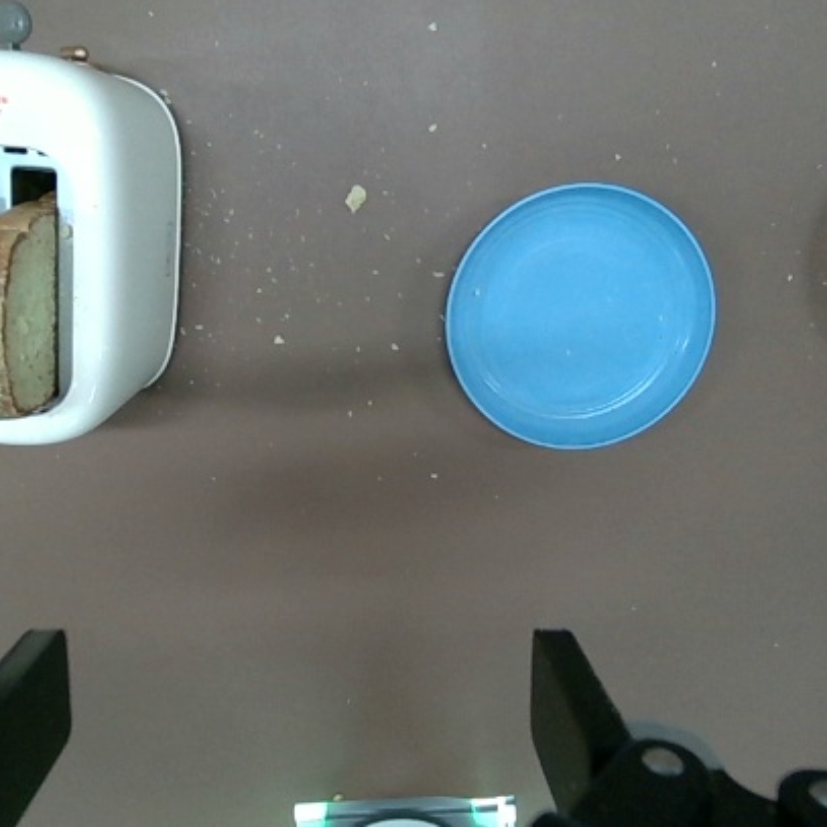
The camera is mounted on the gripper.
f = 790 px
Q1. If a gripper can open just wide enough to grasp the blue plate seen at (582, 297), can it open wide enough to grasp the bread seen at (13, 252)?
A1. yes

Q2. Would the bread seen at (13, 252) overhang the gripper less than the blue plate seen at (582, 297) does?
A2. yes

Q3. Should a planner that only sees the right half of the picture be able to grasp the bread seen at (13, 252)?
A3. no

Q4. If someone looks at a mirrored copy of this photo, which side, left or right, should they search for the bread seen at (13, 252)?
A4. right

